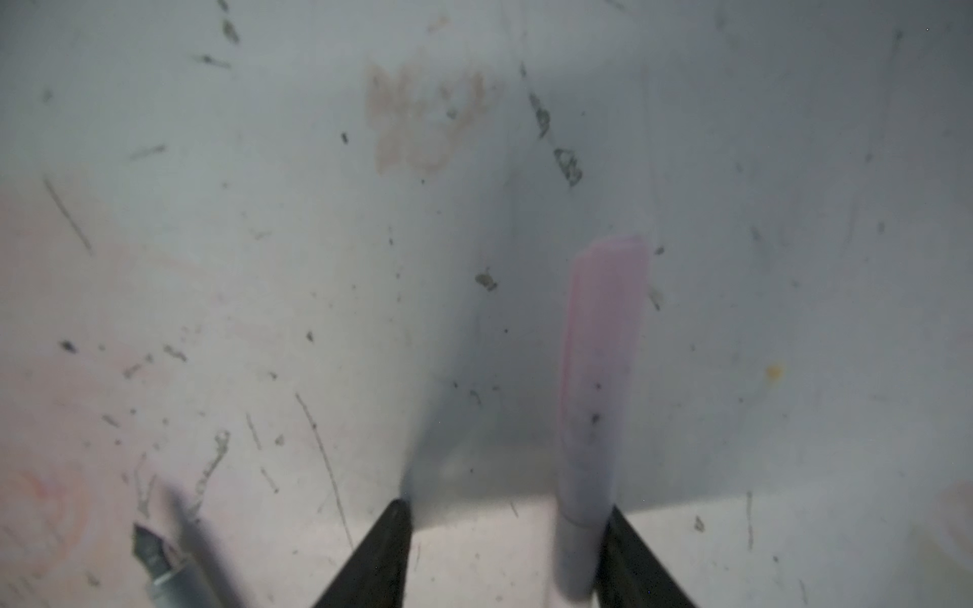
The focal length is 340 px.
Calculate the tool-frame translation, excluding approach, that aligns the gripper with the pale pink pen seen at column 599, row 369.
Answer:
28 millimetres right; 36 millimetres up
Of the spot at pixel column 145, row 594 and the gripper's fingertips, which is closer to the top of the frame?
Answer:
the gripper's fingertips
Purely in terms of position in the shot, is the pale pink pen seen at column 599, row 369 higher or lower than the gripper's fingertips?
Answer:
higher
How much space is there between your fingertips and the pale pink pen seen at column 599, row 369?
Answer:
48 millimetres
